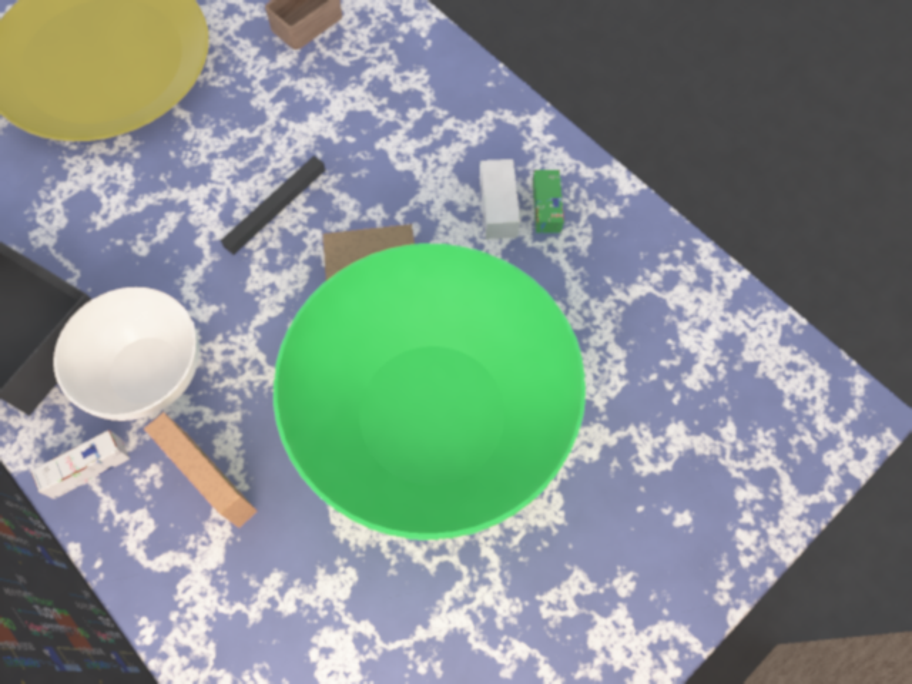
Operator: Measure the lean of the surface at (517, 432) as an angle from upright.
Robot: 55°.
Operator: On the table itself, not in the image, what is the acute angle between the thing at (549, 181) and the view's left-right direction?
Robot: 89°.
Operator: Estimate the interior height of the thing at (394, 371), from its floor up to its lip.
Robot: 3 in.
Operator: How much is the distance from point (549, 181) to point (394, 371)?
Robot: 9 in.
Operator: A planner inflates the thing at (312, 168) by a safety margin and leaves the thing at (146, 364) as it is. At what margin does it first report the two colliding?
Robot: 3 in.
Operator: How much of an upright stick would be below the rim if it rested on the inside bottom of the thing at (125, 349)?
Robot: 2 in.
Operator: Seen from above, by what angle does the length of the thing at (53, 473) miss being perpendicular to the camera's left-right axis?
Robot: 59°.
